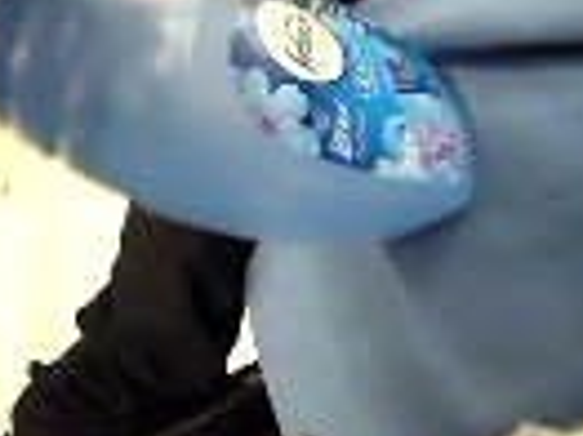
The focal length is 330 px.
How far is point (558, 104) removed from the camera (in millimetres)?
78

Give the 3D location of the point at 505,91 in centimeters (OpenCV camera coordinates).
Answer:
(7.1, -4.5, 9.5)

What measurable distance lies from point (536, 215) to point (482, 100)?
0.160 feet

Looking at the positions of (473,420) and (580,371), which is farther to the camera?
(473,420)

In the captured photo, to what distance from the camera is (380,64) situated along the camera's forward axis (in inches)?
3.84

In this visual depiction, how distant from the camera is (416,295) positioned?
0.119 metres

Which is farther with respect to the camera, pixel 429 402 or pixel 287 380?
pixel 287 380

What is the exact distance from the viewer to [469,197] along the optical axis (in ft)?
0.341

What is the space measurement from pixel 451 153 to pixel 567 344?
71 millimetres

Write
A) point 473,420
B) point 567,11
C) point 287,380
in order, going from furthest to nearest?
point 287,380 → point 473,420 → point 567,11

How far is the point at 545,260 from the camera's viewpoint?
0.080 m

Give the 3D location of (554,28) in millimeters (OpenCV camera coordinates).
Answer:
(77, -61, 72)

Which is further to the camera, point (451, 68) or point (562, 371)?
point (451, 68)

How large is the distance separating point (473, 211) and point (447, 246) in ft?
0.054

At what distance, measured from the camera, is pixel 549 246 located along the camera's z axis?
7.9cm

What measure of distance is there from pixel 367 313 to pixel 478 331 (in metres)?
0.050

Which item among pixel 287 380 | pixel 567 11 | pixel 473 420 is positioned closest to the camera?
pixel 567 11

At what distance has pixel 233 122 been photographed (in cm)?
7.5

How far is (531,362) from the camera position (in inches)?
3.17

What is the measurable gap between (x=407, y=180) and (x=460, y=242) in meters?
0.036

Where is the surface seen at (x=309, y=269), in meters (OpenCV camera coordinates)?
(0.008, 0.026, 0.175)

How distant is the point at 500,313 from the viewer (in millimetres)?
91

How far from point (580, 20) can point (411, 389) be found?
0.473 feet
